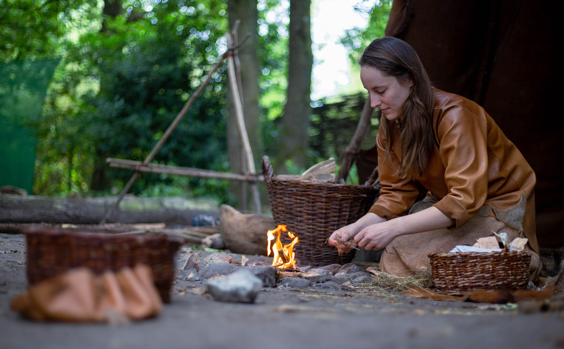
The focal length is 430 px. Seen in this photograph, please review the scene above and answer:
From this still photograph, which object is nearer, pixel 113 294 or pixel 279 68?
pixel 113 294

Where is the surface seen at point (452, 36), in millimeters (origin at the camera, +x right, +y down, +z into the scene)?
(1391, -1124, 3504)

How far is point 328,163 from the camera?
365 cm

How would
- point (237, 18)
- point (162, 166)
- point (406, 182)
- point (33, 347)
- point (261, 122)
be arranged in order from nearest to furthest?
point (33, 347), point (406, 182), point (162, 166), point (237, 18), point (261, 122)

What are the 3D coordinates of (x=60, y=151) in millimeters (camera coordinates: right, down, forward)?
(-5153, -530, 10008)

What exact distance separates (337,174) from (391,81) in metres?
1.88

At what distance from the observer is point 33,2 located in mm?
11586

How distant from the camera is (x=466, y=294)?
220cm

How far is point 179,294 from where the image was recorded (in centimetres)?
202

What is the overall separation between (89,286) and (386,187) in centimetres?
218

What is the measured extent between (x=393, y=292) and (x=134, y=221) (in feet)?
13.5

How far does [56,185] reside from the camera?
11281 millimetres

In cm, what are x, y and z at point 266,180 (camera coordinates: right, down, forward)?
(-12, 4, 342)

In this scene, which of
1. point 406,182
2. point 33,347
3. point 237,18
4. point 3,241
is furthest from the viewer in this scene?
point 237,18

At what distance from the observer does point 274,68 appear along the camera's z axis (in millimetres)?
12047

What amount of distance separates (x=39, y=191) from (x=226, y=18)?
6.47 metres

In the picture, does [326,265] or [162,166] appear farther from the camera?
[162,166]

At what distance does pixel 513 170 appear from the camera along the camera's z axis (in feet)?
8.79

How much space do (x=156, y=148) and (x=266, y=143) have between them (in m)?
5.86

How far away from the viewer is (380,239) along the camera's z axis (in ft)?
7.82

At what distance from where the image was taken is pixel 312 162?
1123 cm

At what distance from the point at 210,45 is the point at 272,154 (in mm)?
3028
